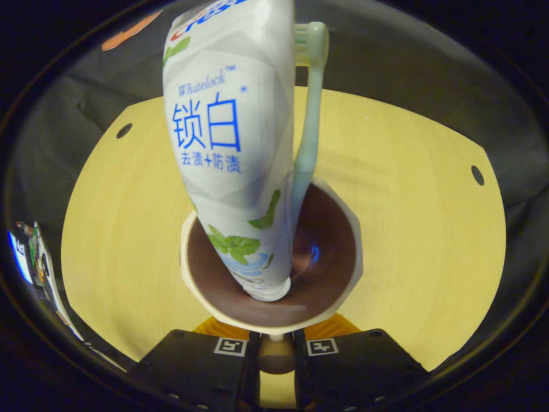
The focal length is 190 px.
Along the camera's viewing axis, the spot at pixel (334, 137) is 25.5 cm out.
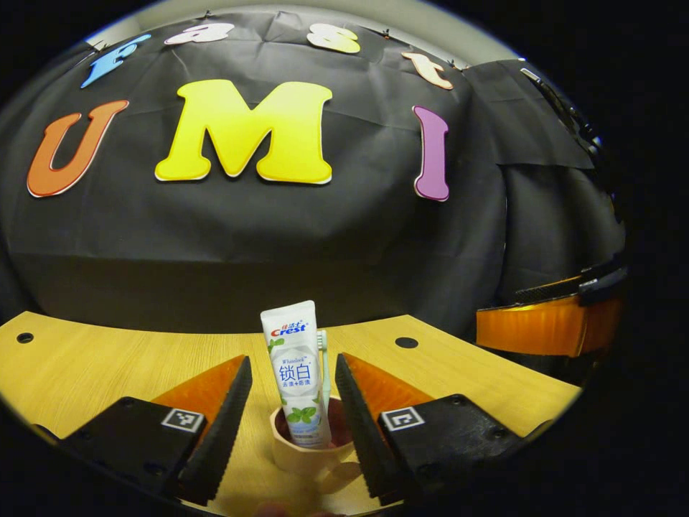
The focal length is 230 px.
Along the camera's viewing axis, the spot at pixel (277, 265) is 45.3 cm out.
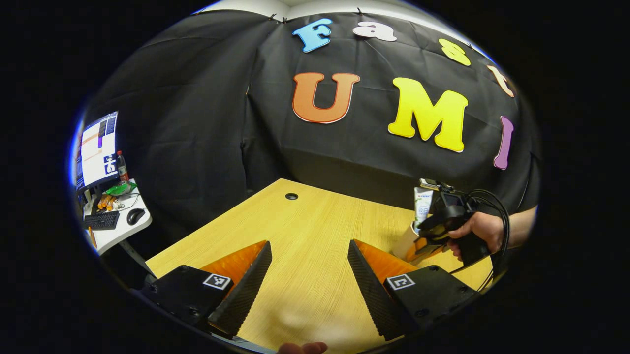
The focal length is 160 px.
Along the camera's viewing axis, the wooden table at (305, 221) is 50.5 cm out.
